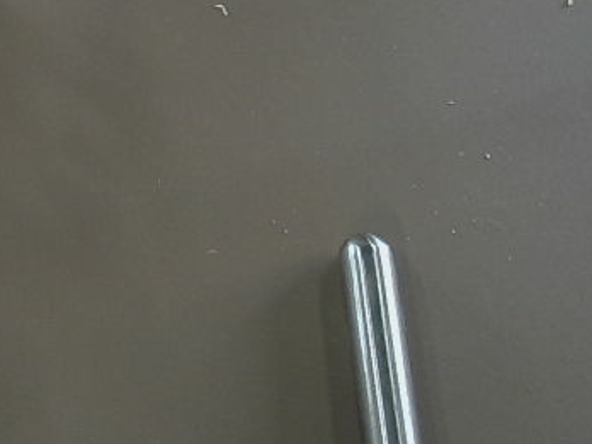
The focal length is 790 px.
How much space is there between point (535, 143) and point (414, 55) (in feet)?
0.236

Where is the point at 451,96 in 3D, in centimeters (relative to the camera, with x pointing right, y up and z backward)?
(7.6, 6.2, -39.1)

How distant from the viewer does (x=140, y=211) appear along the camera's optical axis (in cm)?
36.3

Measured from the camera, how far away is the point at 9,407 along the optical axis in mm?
339

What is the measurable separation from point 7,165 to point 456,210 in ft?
0.694

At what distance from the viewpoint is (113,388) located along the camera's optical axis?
34.5cm

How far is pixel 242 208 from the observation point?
36.8 cm

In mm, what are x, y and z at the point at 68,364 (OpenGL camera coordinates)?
(-99, -62, -345)

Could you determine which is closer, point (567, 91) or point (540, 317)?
point (540, 317)

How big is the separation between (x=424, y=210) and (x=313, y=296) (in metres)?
0.067

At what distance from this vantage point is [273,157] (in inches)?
14.77

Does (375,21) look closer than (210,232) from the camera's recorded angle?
No

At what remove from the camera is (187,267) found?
0.360m

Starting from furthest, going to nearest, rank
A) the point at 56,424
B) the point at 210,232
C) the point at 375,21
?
the point at 375,21, the point at 210,232, the point at 56,424

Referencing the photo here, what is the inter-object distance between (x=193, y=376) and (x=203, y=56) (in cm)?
15.2

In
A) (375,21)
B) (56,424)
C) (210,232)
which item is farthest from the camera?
(375,21)

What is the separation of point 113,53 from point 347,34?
4.62 inches

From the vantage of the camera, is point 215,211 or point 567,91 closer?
point 215,211

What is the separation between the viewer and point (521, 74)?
39.7 centimetres

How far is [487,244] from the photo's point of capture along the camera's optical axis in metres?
0.375

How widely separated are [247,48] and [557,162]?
0.159m

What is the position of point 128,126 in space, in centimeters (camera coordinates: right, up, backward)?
(-8.0, 4.5, -37.2)

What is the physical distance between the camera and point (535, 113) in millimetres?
393
